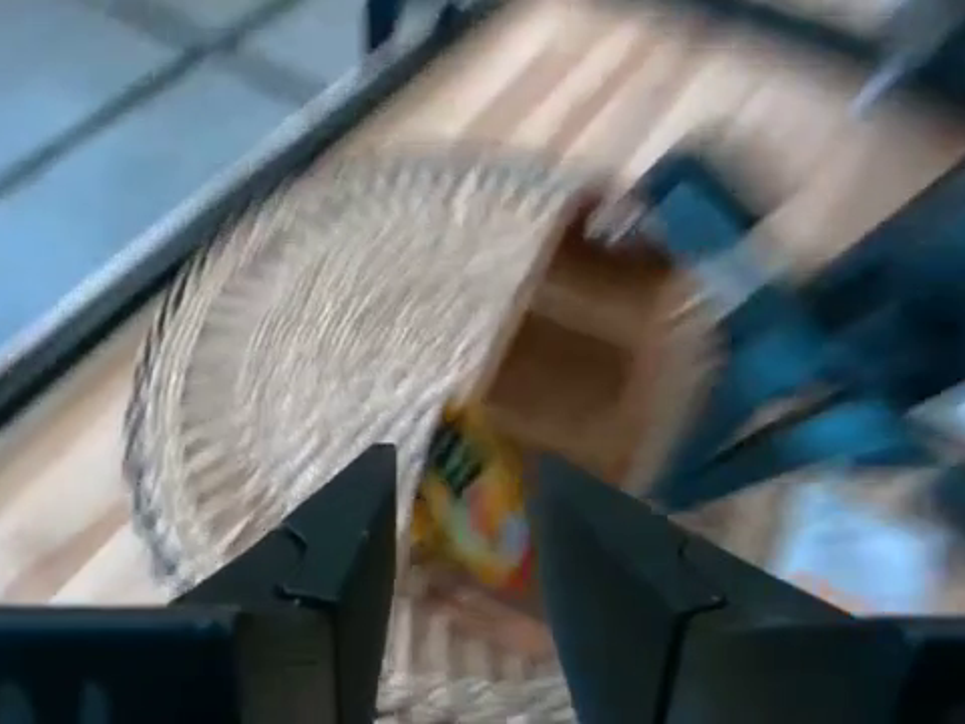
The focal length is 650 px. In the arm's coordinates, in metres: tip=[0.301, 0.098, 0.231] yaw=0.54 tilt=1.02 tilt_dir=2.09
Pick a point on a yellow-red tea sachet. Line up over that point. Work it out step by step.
Yellow-red tea sachet: at (469, 499)
Spot straight below the gripper: (422, 723)
Error right in the image ≈ 0.017 m
Error up in the image ≈ 0.076 m
Image right, in the arm's axes = (cos(yaw), sin(yaw)) = (cos(0.54), sin(0.54)) = (0.858, 0.514)
Image up, in the arm's axes = (-sin(yaw), cos(yaw)) = (-0.514, 0.858)
Move = error right * image right + error up * image up = 0.017 * (0.858, 0.514) + 0.076 * (-0.514, 0.858) = (-0.024, 0.074) m
Target = tip + move = (0.301, 0.098) + (-0.024, 0.074) = (0.277, 0.172) m
Distance to move = sqrt((-0.024)^2 + 0.074^2) = 0.078 m
Lined up to begin with (within 0.02 m)? 0.078 >= 0.02, so no
